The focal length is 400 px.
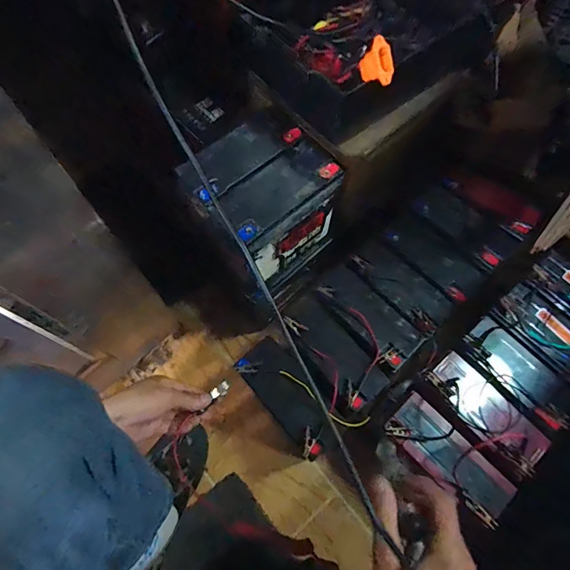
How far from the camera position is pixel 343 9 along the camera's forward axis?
609 millimetres

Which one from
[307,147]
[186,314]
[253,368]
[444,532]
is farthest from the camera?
[186,314]

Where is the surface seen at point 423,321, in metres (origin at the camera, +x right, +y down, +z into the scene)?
(0.215, 0.057, 0.622)

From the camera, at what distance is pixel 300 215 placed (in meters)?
0.531

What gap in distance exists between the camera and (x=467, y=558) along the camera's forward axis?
1.081ft

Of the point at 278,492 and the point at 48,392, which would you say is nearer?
the point at 48,392

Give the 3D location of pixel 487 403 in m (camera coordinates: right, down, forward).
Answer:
(0.286, 0.168, 0.565)

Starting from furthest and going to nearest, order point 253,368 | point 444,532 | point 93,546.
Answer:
point 253,368, point 444,532, point 93,546

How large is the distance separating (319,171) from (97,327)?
48.0cm

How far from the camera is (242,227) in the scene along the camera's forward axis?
0.492 m

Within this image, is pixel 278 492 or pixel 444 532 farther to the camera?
pixel 278 492

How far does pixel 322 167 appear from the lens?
0.524 m

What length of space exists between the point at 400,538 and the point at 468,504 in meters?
0.230

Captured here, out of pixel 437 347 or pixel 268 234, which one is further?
pixel 437 347

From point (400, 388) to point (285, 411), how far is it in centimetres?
17.5

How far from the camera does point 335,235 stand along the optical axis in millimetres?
683

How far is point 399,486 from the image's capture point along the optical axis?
374 millimetres

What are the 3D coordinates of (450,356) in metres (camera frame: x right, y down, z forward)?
(0.249, 0.108, 0.600)

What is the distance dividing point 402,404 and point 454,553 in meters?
0.263

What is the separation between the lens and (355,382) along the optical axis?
0.590m

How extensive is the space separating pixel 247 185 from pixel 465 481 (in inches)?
18.95

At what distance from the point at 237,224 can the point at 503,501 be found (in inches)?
19.32

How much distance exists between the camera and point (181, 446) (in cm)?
65.4
